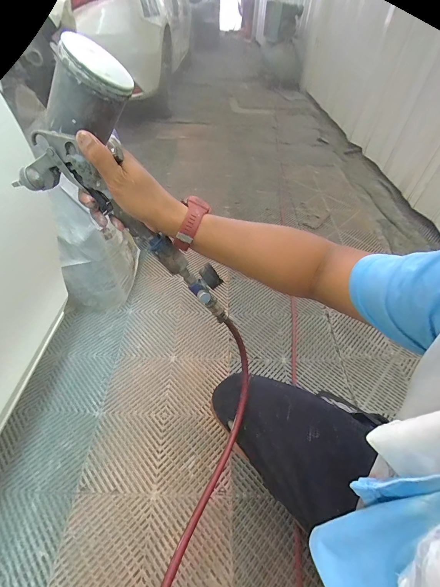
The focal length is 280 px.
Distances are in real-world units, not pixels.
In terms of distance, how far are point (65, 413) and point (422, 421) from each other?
92.8 centimetres

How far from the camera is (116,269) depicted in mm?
1011

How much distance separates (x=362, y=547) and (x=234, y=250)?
0.339m

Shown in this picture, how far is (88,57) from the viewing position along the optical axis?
11.62 inches

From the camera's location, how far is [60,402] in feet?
2.847

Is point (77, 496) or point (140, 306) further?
point (140, 306)

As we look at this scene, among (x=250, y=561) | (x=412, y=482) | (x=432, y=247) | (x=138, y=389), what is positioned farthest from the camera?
(x=432, y=247)

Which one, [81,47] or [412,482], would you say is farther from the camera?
[81,47]

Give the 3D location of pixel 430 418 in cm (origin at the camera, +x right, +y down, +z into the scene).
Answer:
(17.0, 10.1, 22.3)

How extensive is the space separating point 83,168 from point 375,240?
59.32 inches

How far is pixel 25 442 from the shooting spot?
789 mm

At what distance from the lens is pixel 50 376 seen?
3.026ft

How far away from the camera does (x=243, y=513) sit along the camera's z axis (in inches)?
27.64

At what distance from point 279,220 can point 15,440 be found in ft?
5.124

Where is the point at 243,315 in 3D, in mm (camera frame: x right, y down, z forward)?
(95, 91, 1134)

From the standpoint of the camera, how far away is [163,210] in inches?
13.89

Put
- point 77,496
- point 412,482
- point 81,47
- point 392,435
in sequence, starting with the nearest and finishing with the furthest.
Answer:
point 412,482 → point 392,435 → point 81,47 → point 77,496

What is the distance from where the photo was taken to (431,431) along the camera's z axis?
0.218 m

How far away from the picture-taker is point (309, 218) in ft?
5.292

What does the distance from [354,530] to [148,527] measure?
62.0 cm

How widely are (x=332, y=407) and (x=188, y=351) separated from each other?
58.2 centimetres

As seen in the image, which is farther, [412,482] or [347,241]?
[347,241]

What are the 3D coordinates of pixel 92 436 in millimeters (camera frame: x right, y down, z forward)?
(-372, 417, 807)
